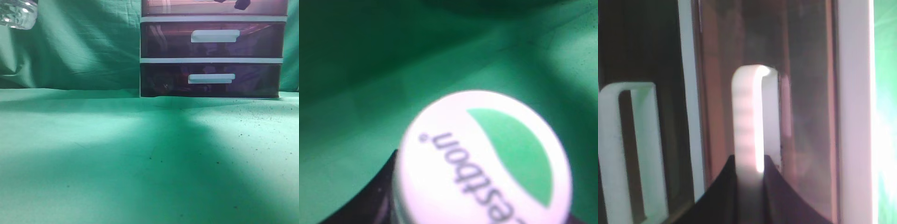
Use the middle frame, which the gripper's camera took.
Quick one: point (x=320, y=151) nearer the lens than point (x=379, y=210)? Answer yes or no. No
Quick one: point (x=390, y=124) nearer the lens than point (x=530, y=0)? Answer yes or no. Yes
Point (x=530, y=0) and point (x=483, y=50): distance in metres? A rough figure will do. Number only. 0.12
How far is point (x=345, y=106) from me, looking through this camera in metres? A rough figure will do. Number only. 0.38
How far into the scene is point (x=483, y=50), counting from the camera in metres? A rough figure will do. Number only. 0.40
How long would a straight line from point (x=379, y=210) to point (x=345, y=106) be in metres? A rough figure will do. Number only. 0.33
